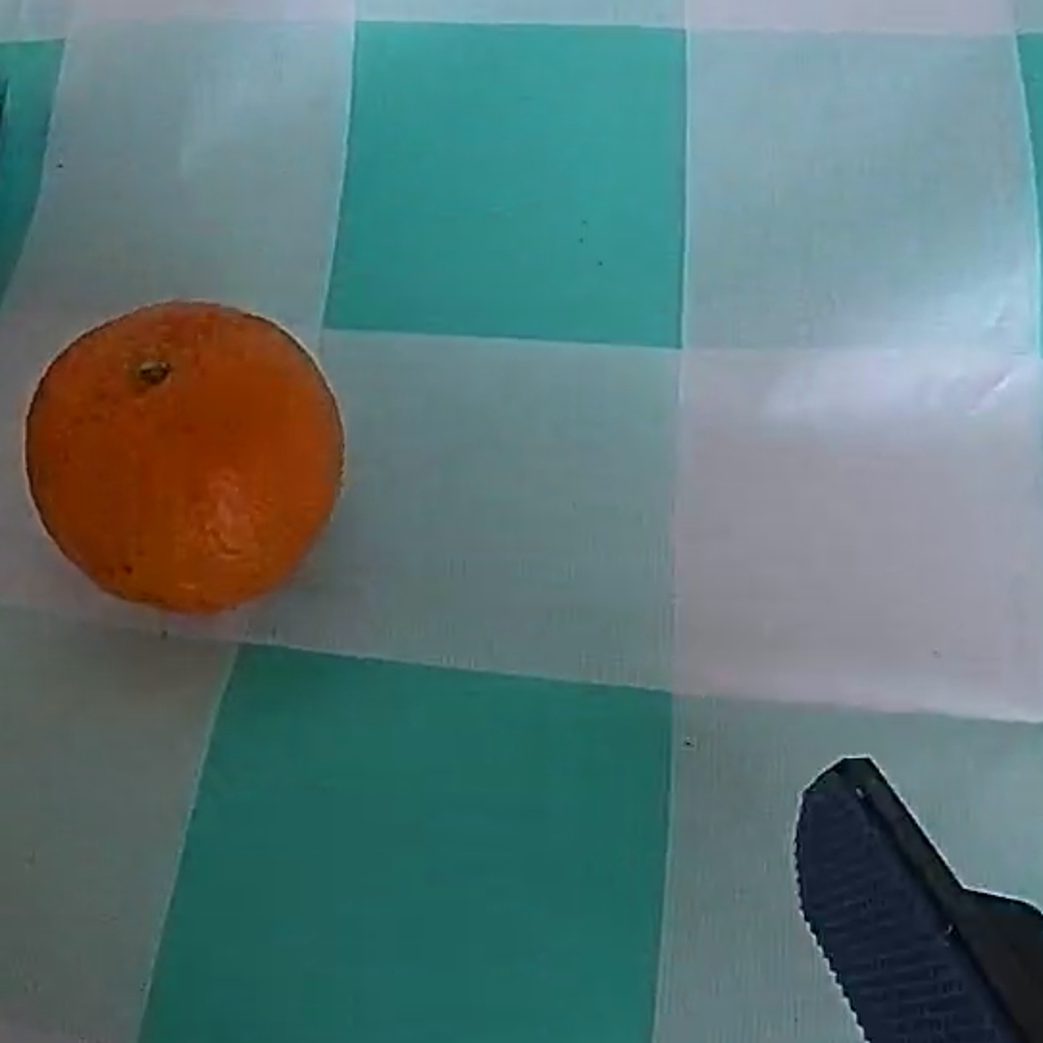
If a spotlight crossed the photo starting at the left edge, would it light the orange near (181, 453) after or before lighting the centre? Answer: Before.
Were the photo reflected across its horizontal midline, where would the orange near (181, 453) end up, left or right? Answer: Left.
